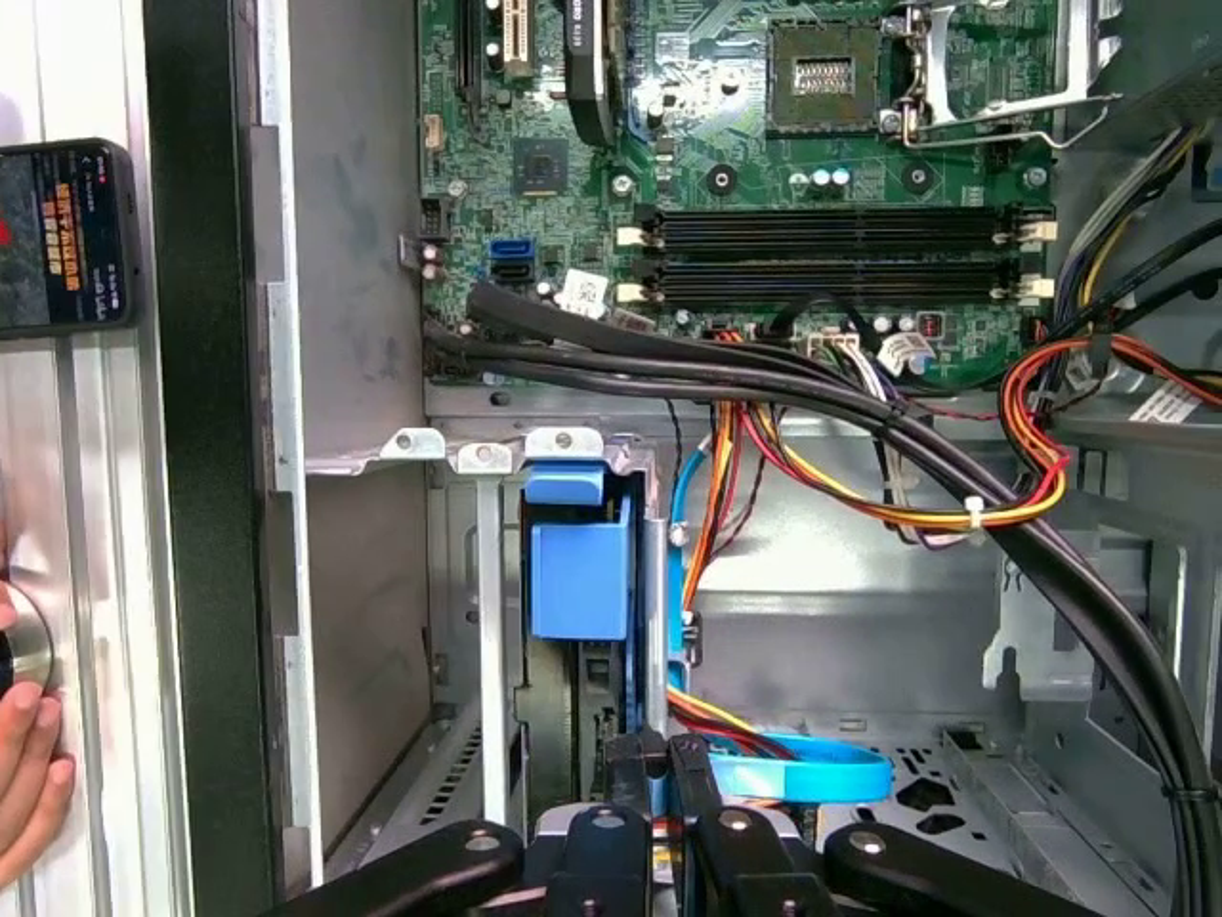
With x growing to the right, is centre_x minus the phone's x greater than zero?
A. no B. yes
-> B
If the small square chip near (541, 161) started tipping sideways toward the phone, which side of the small square chip near (541, 161), left or right as the camera sees it, would need a brace?
A. right B. left
-> B
